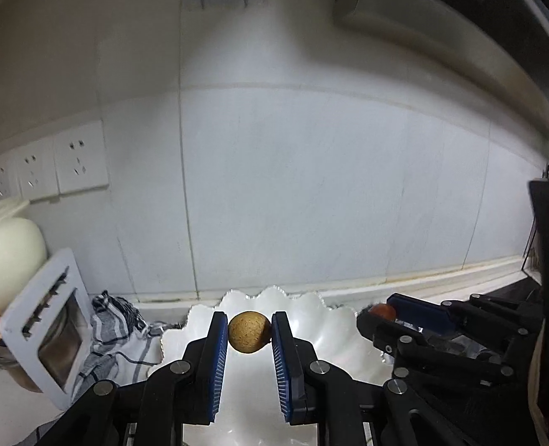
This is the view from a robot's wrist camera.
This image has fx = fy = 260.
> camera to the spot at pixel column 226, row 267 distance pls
Depth: 37.7 cm.
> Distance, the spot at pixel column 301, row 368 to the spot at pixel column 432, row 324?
I get 12.4 cm.
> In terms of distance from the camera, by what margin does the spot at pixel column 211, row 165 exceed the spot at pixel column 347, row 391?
About 25.9 cm further away.
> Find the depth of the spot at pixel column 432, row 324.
14.2 cm, roughly.
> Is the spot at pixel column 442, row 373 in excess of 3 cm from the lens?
yes
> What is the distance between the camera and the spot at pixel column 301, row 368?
The spot at pixel column 301, row 368 sits about 7.2 cm away.
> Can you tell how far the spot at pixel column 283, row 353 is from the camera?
8.1 cm, roughly.
